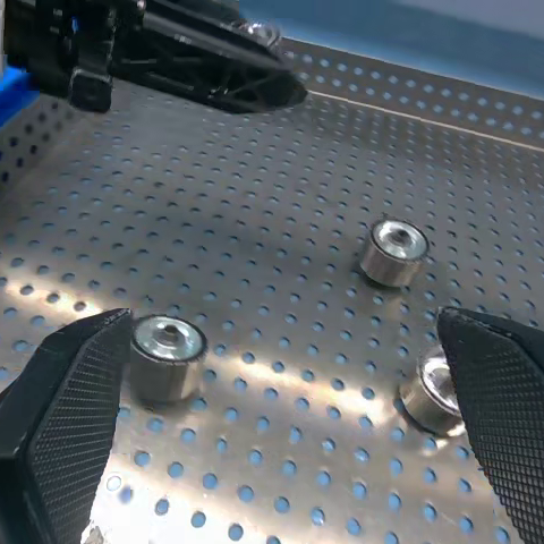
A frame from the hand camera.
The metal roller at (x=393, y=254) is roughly 1.4 in across.
